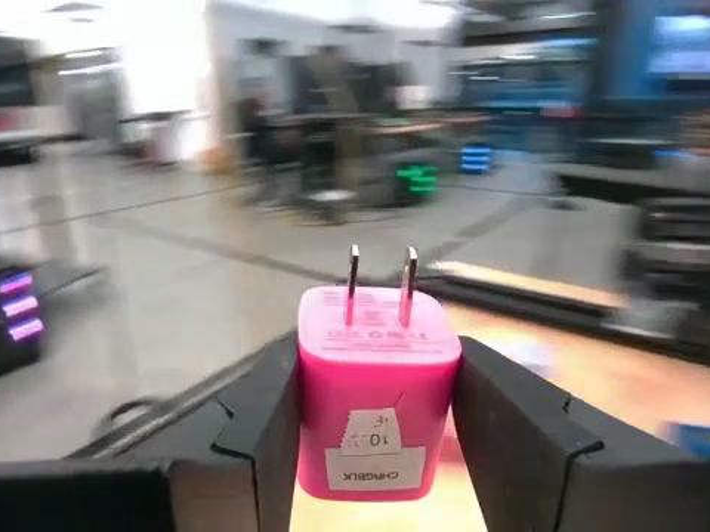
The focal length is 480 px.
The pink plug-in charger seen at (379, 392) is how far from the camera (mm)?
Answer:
~93 millimeters
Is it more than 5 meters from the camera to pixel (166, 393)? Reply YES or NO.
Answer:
NO
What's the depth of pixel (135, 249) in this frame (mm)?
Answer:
~3781 millimeters
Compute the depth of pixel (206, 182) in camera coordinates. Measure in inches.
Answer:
~237.5 inches
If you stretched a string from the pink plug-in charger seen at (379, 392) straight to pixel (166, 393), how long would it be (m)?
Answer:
~2.061 meters
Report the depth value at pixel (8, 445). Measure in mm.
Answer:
~1615 millimeters
